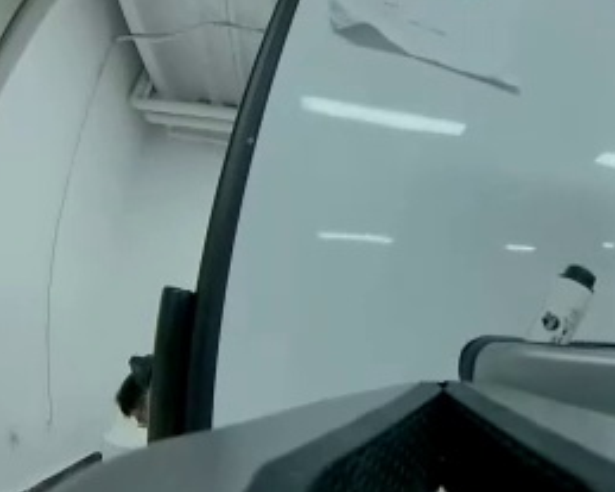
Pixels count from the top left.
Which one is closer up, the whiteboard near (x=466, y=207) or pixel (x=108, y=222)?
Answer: Comparing the whiteboard near (x=466, y=207) and pixel (x=108, y=222), the smaller distance from the camera belongs to the whiteboard near (x=466, y=207).
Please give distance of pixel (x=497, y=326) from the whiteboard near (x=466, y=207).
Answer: The actual distance between pixel (x=497, y=326) and the whiteboard near (x=466, y=207) is close to 3.7 in.
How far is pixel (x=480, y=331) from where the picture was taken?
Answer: The camera is separated from pixel (x=480, y=331) by 9.3 in.
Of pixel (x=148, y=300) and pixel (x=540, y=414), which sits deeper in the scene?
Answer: Of pixel (x=148, y=300) and pixel (x=540, y=414), the more distant from the viewpoint is pixel (x=148, y=300).
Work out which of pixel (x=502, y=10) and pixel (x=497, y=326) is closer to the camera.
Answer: Of pixel (x=502, y=10) and pixel (x=497, y=326), the camera is closer to pixel (x=497, y=326).
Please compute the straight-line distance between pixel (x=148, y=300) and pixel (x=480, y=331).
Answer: The actual distance between pixel (x=148, y=300) and pixel (x=480, y=331) is close to 115.1 in.
